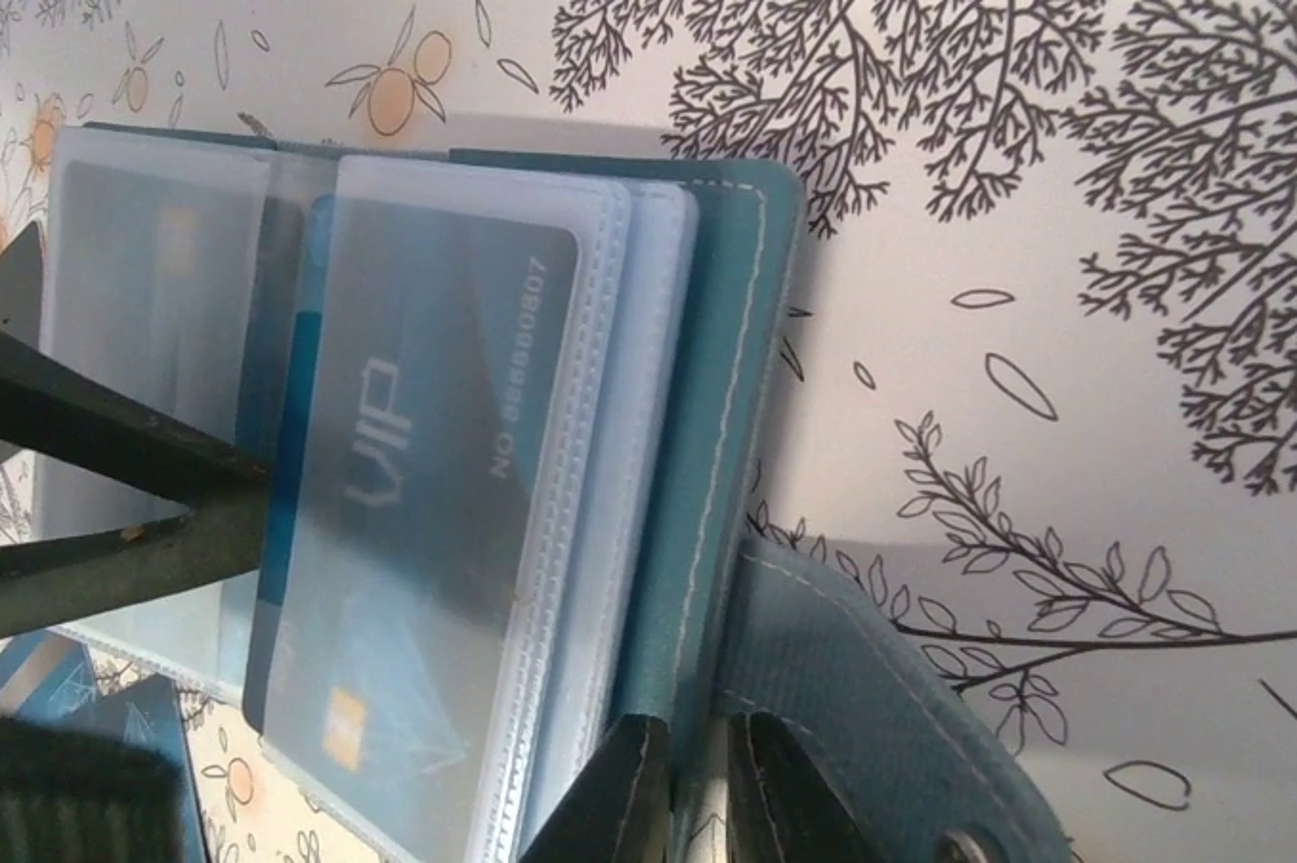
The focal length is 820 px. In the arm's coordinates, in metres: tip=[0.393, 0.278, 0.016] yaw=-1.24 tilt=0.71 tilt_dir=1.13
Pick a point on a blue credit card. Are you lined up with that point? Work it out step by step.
Blue credit card: at (394, 590)
Going straight down, the gripper lands at: (714, 754)
Offset right in the image ≈ -0.045 m
Offset up in the image ≈ 0.017 m
Image right, in the arm's axes = (cos(yaw), sin(yaw)) = (cos(-1.24), sin(-1.24)) = (0.325, -0.946)
Image up, in the arm's axes = (-sin(yaw), cos(yaw)) = (0.946, 0.325)
Move = offset right * image right + offset up * image up = -0.045 * (0.325, -0.946) + 0.017 * (0.946, 0.325) = (0.001, 0.048) m
Target = tip + move = (0.393, 0.278) + (0.001, 0.048) = (0.394, 0.326) m
Distance to move = sqrt(0.001^2 + 0.048^2) = 0.048 m
Lined up (within 0.02 m)? 0.048 >= 0.02, so no
